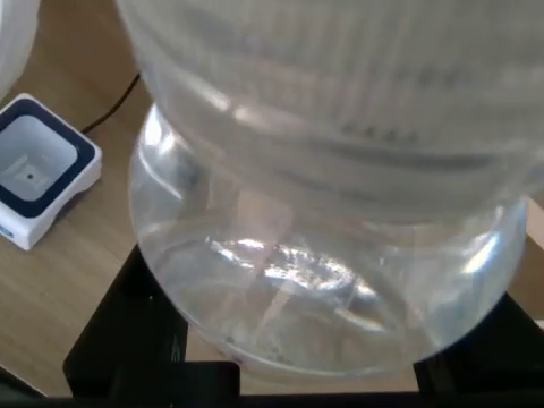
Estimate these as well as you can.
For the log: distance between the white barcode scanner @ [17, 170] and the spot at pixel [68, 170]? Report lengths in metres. 0.042 m
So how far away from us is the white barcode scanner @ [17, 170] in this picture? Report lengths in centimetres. 32.1 cm
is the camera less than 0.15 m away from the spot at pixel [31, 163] No
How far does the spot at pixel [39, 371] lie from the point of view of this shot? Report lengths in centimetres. 33.2 cm
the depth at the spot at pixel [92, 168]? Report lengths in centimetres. 35.9 cm
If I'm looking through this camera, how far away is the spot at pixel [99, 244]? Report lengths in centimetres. 39.0 cm
